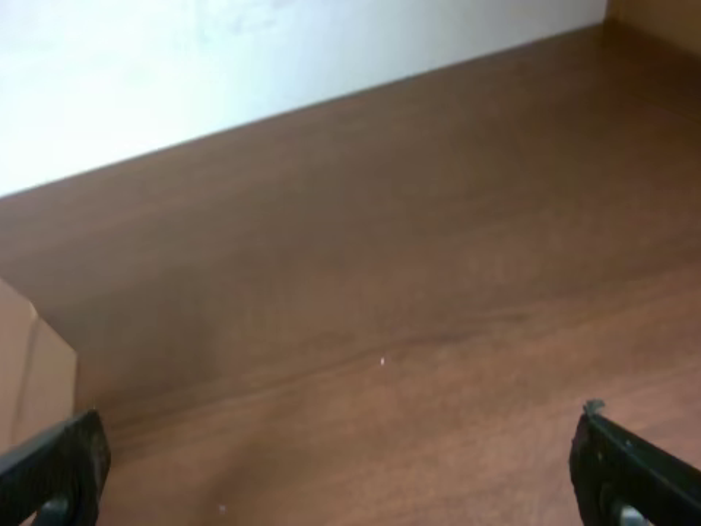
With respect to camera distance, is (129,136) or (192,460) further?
(129,136)

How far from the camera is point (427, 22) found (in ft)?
2.03

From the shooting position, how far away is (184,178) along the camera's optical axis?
565mm

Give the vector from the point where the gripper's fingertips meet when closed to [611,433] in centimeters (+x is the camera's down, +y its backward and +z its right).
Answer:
(-0.5, 1.2, 4.8)

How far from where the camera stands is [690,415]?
28.6 centimetres

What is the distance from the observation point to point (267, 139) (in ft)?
1.96

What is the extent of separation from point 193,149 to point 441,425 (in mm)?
476

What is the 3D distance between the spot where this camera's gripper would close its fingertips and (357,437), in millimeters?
229

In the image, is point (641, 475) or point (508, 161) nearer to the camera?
point (641, 475)

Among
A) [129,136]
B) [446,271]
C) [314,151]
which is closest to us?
[446,271]

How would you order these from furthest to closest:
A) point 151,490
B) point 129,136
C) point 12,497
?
1. point 129,136
2. point 151,490
3. point 12,497

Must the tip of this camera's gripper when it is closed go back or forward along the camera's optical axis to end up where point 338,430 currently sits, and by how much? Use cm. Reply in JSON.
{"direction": "forward", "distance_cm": 22.0}

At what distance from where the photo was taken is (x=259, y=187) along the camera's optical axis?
1.729 feet

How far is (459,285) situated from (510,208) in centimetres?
10.6

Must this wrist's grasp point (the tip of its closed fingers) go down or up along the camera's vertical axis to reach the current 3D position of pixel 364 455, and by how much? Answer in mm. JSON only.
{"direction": "down", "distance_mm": 87}

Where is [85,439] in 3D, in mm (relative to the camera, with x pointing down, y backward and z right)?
(33, -86, -49)

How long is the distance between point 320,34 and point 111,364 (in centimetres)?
45.2

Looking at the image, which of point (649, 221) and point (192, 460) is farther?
point (649, 221)

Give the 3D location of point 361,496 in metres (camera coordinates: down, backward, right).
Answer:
(0.139, -0.283, 0.006)

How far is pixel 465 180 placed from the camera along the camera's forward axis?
477 mm

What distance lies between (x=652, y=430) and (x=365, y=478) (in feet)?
0.57

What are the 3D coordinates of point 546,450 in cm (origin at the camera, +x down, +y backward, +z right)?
(11.3, -28.6, 11.8)

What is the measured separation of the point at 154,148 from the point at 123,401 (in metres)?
0.39

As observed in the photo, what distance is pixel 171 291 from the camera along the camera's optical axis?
0.43 metres

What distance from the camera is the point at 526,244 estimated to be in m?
0.40

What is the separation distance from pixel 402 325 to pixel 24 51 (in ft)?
1.68

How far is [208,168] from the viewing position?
573 mm
